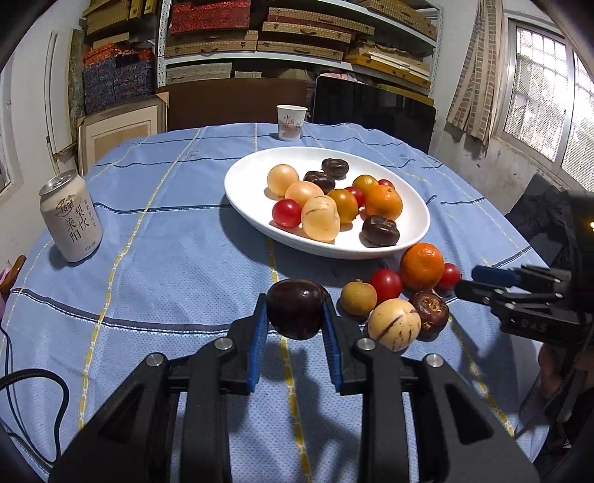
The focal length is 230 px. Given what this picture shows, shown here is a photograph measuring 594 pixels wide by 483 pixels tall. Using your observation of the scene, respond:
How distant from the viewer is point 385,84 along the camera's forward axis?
4.078 ft

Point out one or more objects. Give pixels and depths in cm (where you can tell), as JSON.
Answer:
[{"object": "white oval plate", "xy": [237, 185], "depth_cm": 25.9}, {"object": "dark purple fruit", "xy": [296, 314], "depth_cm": 10.1}, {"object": "drink can", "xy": [70, 219]}, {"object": "paper cup", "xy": [291, 121], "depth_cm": 47.3}]

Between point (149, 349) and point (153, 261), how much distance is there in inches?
3.59

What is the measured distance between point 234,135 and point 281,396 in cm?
56.7

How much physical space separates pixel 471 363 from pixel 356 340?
0.530 feet

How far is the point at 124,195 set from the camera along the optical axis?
26.9cm

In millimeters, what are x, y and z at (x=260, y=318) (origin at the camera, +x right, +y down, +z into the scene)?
(-14, 31, 93)

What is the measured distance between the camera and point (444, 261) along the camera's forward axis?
239mm

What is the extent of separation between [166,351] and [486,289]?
0.26m

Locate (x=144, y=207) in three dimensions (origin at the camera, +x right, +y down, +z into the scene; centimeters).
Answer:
(-19.8, -5.1, 25.5)

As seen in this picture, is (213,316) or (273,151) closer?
(213,316)

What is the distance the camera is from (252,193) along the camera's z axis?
0.898 ft

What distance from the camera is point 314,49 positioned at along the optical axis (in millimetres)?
997

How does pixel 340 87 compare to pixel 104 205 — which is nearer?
pixel 104 205

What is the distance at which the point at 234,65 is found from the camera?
1019 mm

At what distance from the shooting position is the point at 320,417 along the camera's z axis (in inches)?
4.41

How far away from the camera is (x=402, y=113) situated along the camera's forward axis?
1.28m

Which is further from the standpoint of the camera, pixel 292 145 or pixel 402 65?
pixel 402 65
